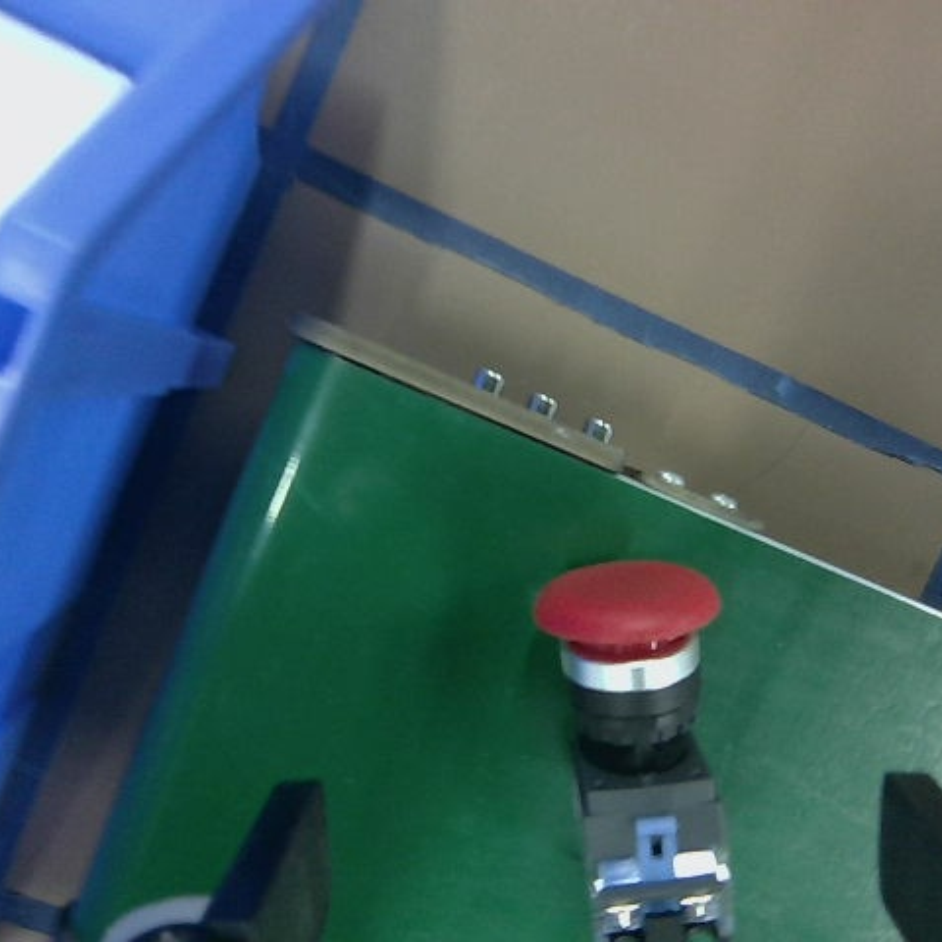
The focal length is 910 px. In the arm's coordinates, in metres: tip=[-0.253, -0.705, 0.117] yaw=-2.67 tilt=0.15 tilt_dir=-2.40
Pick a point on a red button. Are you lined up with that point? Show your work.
Red button: at (627, 609)
Spot straight below the gripper: (545, 701)
Offset right in the image: about 0.018 m
Offset up in the image: about 0.024 m
Image right, in the arm's axes = (cos(yaw), sin(yaw)) = (cos(-2.67), sin(-2.67)) = (-0.891, -0.454)
Image up, in the arm's axes = (-sin(yaw), cos(yaw)) = (0.454, -0.891)
Move = offset right * image right + offset up * image up = 0.018 * (-0.891, -0.454) + 0.024 * (0.454, -0.891) = (-0.005, -0.030) m
Target = tip + move = (-0.253, -0.705) + (-0.005, -0.030) = (-0.258, -0.735) m
Length of the move = sqrt((-0.005)^2 + (-0.030)^2) = 0.030 m
Lined up (within 0.02 m)? 0.030 >= 0.02, so no
